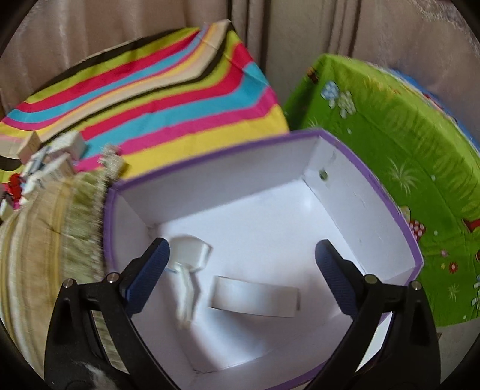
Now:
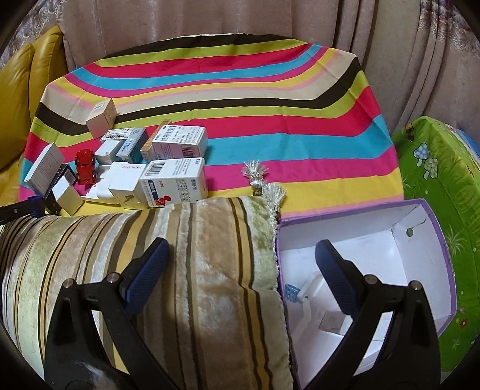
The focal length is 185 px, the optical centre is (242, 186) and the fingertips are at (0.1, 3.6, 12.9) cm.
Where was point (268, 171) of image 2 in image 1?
[122, 149]
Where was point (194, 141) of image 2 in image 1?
[68, 143]
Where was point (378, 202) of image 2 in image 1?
[238, 144]
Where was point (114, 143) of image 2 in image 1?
[30, 164]
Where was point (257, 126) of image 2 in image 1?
[130, 116]
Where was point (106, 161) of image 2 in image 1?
[26, 179]
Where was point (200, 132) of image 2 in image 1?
[74, 135]
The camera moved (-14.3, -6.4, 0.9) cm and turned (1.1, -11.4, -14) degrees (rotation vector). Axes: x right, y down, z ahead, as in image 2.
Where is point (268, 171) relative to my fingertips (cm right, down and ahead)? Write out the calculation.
Same point in image 1: (122, 149)
Lens distortion: too large to triangulate
Depth by eye: about 24.4 cm
Right of the camera: about 3.3 cm
Down from the camera: about -2.1 cm
From the fingertips = (right, down, depth) - fingertips = (3.3, -2.1, 24.4) - (0.1, 3.6, 12.9) = (3.2, -5.7, 11.5) cm
Would closing now pinch that exact spot? no
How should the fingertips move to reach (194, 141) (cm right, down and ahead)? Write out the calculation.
Same point in image 1: (68, 143)
Lens distortion: too large to triangulate
Depth by eye: about 22.1 cm
Right of the camera: about -6.1 cm
Down from the camera: about -5.7 cm
From the fingertips = (right, down, depth) - fingertips = (-6.1, -5.7, 22.1) - (0.1, 3.6, 12.9) = (-6.2, -9.3, 9.2) cm
Would closing now pinch that exact spot? no
